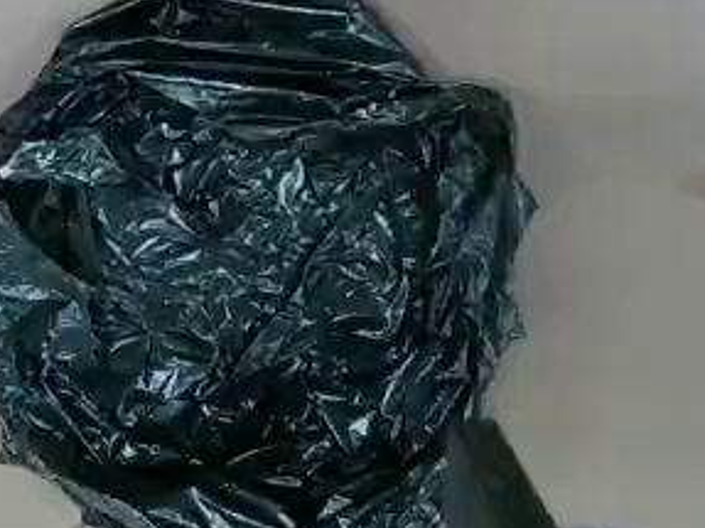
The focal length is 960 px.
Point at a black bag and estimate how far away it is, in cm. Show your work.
Position in the image: (232, 239)
Edges: (82, 506), (411, 59)
Apparent size = sqrt((411 - 82)^2 + (506 - 59)^2) = 555 px
Actual size ≈ 32.7 cm
Distance from the camera = focal length * actual size / apparent size = 960 * 32.7 / 555 = 56.6 cm
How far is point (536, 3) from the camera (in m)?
0.555
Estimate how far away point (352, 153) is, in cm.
55.5
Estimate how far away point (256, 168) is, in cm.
54.9
